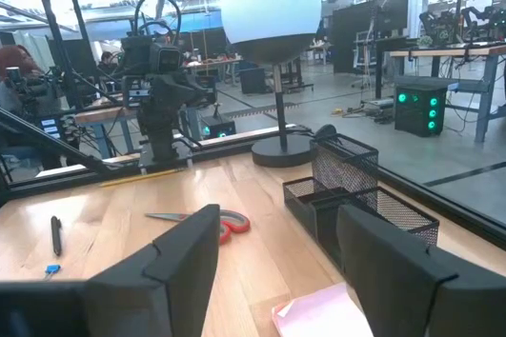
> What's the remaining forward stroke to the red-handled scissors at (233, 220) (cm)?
32.3
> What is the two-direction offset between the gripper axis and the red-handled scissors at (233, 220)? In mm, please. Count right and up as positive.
-45, -182
